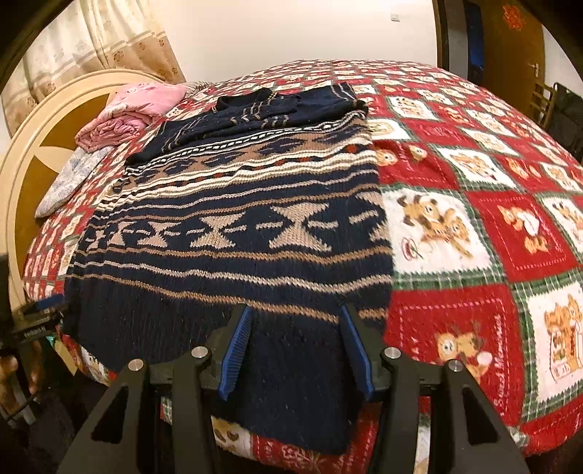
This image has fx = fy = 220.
**Question:** If you measured straight from pixel [210, 123] to pixel [385, 295] with a ruler, what would you get (millimetres)? Answer in a sentence.
**Answer:** It comes to 423 mm.

**Question:** Estimate the camera's range to pixel [470, 216]. [millimetres] Tell me briefly.
**Answer:** 133 mm from the camera.

**Question:** Depth of pixel [210, 123] minus depth of pixel [319, 348] (millimetres)? Answer in a sentence.
**Answer:** It's 250 mm deeper.

